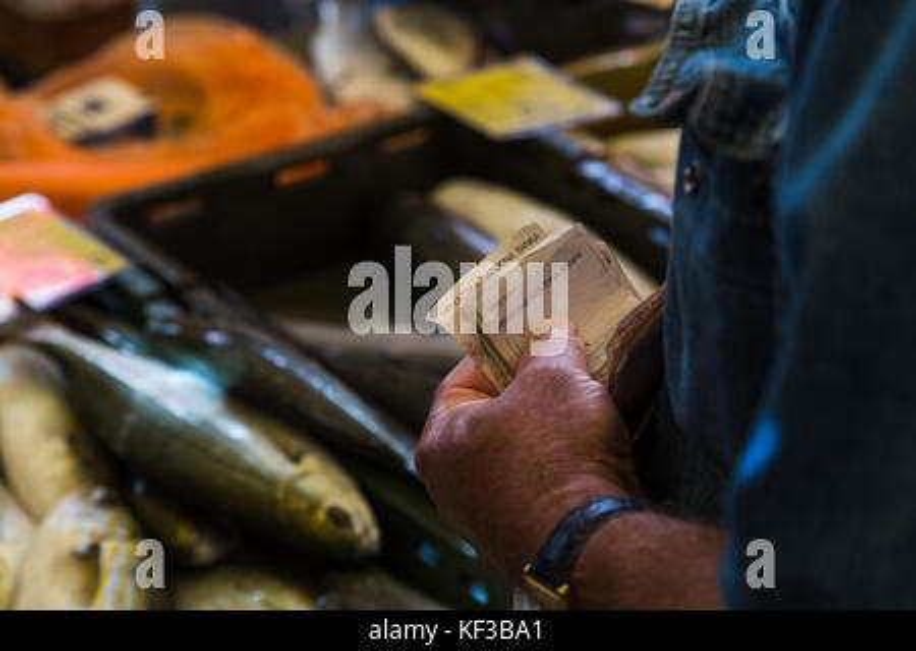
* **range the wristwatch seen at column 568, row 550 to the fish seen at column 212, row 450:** 46 cm
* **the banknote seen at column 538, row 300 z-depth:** 86 cm
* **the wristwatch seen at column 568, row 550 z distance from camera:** 79 cm
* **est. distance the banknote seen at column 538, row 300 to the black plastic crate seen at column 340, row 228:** 79 cm
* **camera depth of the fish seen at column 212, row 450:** 119 cm
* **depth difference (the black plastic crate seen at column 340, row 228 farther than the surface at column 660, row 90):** 87 cm
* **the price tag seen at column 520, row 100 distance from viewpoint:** 160 cm
